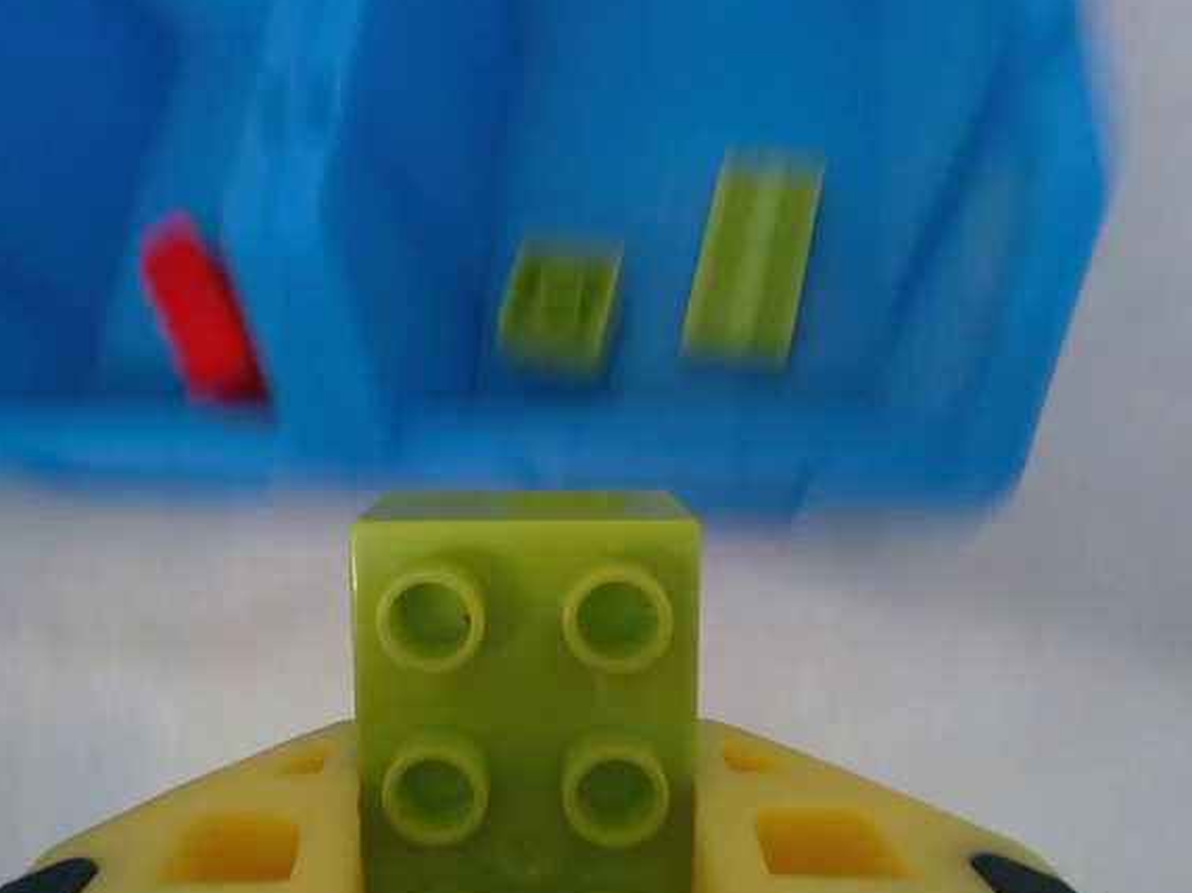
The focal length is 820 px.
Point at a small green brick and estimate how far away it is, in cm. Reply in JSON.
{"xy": [558, 311], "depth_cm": 24.8}
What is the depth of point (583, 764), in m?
0.07
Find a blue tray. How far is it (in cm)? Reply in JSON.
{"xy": [364, 122], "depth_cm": 18.7}
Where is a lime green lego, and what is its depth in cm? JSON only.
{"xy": [527, 622], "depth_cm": 7.4}
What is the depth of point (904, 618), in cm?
21.9
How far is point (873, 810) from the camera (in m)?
0.07
